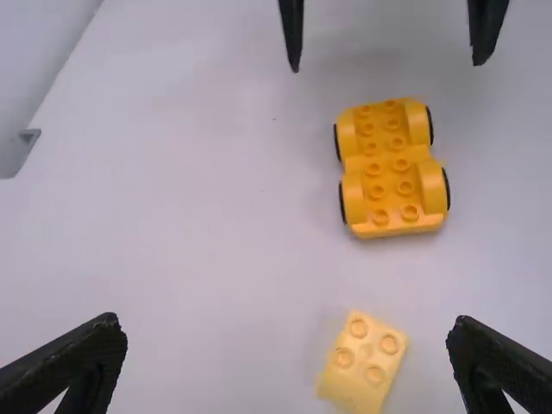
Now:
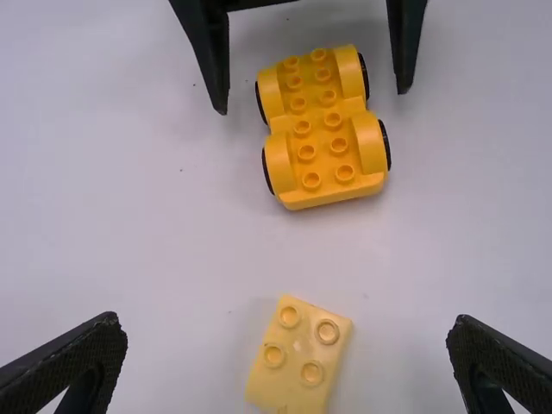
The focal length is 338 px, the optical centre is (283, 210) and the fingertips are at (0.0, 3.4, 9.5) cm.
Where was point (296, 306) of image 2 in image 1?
[364, 320]
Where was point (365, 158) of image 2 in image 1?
[428, 200]
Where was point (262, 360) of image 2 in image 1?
[334, 361]
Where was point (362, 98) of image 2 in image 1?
[427, 146]
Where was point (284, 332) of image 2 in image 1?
[353, 340]
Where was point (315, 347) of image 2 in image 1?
[379, 354]
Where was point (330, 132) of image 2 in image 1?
[398, 175]
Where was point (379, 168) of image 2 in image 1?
[440, 210]
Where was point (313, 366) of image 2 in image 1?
[376, 370]
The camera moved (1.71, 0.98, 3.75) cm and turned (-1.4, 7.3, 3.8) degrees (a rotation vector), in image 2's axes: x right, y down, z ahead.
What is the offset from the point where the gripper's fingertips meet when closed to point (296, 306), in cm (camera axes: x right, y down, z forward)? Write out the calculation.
Same point in image 1: (364, 320)
Lens distortion: small
Without the rotation = (364, 320) rotated by (1.4, -7.3, -3.8) degrees = (326, 305)
Shift in x = 326 - 296 = 30 px
Pixels from centre = 326 - 283 = 43 px
Depth = (focal length · move right - pixels from centre · move ahead) / shift = (338 · 1.71 - 43 · 3.75) / 30 = (577.98 - 161.25) / 30 = 416.73 / 30 = 13.9 cm
Right of the camera = (x - centre x) · depth / focal length = (296 - 283) · 13.9 / 338 = 0.5 cm
Down from the camera = (y - centre y) · depth / focal length = (306 - 210) · 13.9 / 338 = 3.9 cm
Offset = (right, down, depth) - fingertips = (0.5, 3.9, 13.9) - (0.0, 3.4, 9.5) = (0.5, 0.5, 4.4) cm
Would the fingertips close on that exact spot? no
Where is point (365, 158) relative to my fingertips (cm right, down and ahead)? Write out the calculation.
Same point in image 1: (428, 200)
Lens distortion: small
Without the rotation = (428, 200) rotated by (1.4, -7.3, -3.8) degrees = (378, 185)
Shift in y = 185 - 158 = 27 px
Pixels from centre = 185 - 210 = -25 px
Depth = (focal length · move down - pixels from centre · move ahead) / shift = (338 · 0.98 - (-25) · 3.75) / 27 = (331.24 - (-93.75)) / 27 = 424.99 / 27 = 15.7 cm
Right of the camera = (x - centre x) · depth / focal length = (365 - 283) · 15.7 / 338 = 3.8 cm
Down from the camera = (y - centre y) · depth / focal length = (158 - 210) · 15.7 / 338 = -2.4 cm
Offset = (right, down, depth) - fingertips = (3.8, -2.4, 15.7) - (0.0, 3.4, 9.5) = (3.8, -5.8, 6.2) cm
Would the fingertips close on that exact spot? no
